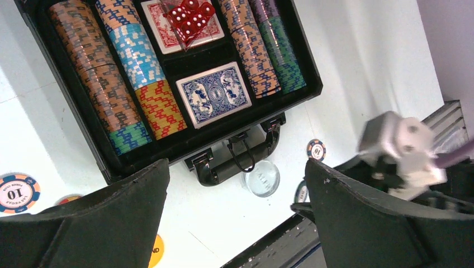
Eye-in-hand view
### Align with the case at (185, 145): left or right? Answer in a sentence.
Relative to the end effector, the case falls on the left.

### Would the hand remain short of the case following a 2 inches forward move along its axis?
yes

